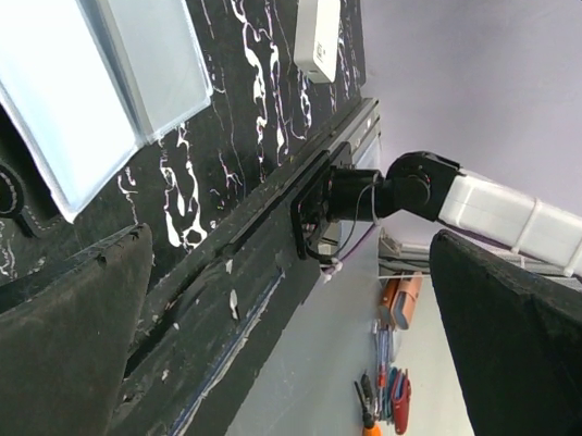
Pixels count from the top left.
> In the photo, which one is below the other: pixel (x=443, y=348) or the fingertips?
Pixel (x=443, y=348).
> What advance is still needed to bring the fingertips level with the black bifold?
3.6 inches.
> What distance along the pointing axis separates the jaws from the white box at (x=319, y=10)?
14.1 inches.
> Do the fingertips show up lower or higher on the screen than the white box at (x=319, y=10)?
Lower.
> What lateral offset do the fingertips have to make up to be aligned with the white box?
Right 1.0 inches.
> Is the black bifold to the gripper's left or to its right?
Left.
